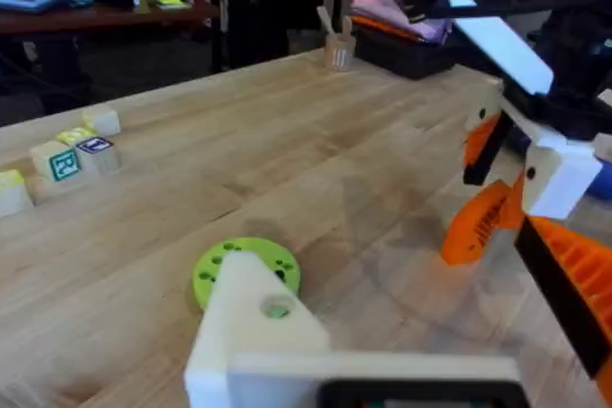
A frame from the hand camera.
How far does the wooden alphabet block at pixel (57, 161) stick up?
roughly 2.8 cm
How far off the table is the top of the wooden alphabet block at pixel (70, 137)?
roughly 2.8 cm
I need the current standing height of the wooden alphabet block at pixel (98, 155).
roughly 2.9 cm
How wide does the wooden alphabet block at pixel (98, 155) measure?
roughly 3.8 cm
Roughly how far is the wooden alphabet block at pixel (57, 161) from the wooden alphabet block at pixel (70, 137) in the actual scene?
roughly 4.0 cm
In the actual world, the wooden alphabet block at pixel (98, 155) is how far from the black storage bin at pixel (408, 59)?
roughly 57.6 cm
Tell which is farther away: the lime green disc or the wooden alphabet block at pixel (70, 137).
the wooden alphabet block
